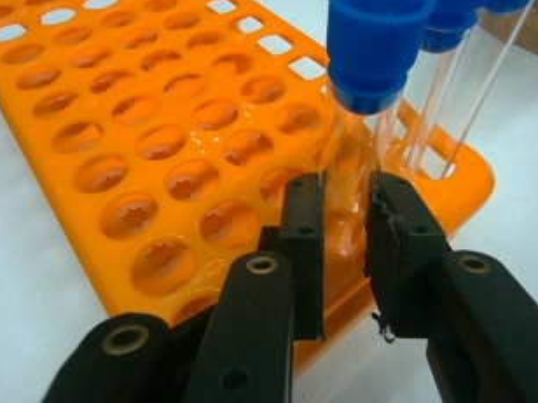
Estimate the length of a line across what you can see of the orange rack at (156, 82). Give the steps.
Actual size ≈ 12.2 cm
Edge pixels: (39, 180), (310, 38)
Size in the image = √((310 − 39)² + (180 − 38)²) = 306 px
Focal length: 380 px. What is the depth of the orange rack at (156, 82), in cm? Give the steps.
Distance = focal length × actual size ÷ size in the image = 380 × 12.2 ÷ 306 = 15.2 cm
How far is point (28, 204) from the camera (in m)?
0.179
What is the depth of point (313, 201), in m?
0.088
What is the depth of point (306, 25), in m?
0.269
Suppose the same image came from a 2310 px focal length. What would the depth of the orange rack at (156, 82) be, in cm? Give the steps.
Distance = focal length × actual size ÷ size in the image = 2310 × 12.2 ÷ 306 = 92.1 cm
